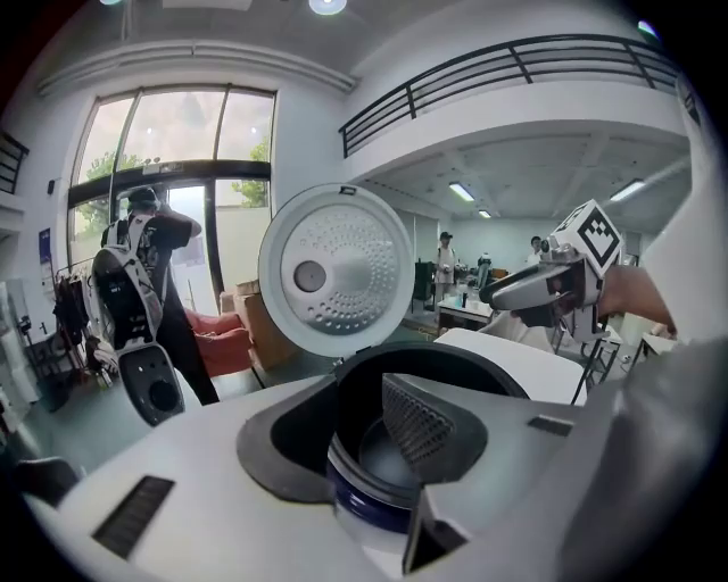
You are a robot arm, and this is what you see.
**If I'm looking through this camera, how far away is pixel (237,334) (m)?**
1.127 m.

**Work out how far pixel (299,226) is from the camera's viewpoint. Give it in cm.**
21.3 cm.

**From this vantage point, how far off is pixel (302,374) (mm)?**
1526 mm.

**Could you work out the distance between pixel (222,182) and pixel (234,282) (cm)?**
156.5 cm.

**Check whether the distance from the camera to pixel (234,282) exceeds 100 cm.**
Yes.

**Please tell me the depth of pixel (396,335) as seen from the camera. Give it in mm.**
2274 mm.

